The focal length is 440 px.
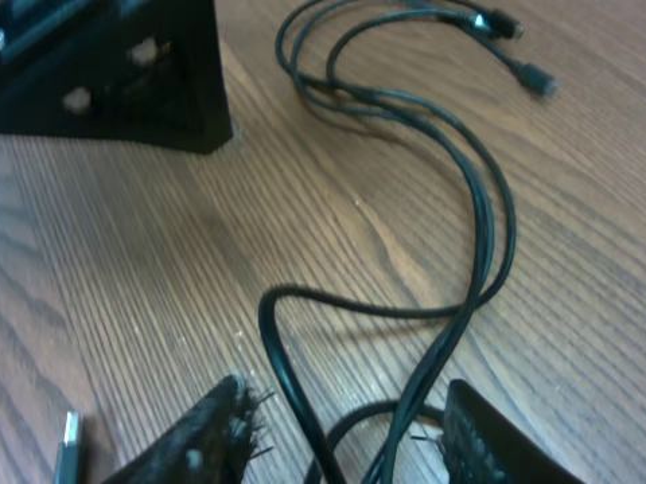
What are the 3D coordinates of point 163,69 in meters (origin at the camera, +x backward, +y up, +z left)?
(-0.129, 0.050, 0.046)

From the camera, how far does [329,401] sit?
0.20 meters

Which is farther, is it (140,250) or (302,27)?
(302,27)

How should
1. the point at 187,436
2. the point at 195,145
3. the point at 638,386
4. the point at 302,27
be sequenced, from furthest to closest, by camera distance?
1. the point at 302,27
2. the point at 638,386
3. the point at 195,145
4. the point at 187,436

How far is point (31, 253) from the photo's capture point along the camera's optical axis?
250 mm

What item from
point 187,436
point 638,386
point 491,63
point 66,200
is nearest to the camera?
point 187,436

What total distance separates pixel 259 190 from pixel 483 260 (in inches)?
5.18

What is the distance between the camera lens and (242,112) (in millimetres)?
291

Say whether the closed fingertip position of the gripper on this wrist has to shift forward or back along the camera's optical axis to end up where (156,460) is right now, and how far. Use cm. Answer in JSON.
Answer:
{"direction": "back", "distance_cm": 3.3}

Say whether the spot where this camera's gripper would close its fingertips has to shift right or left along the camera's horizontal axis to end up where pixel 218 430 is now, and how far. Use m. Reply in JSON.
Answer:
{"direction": "left", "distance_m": 0.023}

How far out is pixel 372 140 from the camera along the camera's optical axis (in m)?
0.27

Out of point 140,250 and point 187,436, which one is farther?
point 140,250

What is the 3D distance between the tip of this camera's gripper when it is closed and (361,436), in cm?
10.5

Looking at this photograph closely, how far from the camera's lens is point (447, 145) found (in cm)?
25.9

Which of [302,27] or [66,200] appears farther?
[302,27]

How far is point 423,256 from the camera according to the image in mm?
227

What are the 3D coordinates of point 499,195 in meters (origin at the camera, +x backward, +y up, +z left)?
(-0.242, 0.027, -0.101)

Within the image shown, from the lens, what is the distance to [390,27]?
0.33 meters

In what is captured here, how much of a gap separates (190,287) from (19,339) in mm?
85

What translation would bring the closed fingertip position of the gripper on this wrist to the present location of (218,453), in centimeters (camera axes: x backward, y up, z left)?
(2.4, 0.1, 2.3)

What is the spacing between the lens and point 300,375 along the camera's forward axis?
20.3 centimetres

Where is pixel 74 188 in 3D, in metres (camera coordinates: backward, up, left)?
(-0.270, 0.032, 0.147)

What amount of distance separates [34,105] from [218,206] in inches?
5.86

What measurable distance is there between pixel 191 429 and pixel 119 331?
0.563ft

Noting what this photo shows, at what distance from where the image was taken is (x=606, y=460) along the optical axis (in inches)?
6.81

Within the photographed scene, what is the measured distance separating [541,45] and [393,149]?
0.488 feet

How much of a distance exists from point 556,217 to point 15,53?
0.781 feet
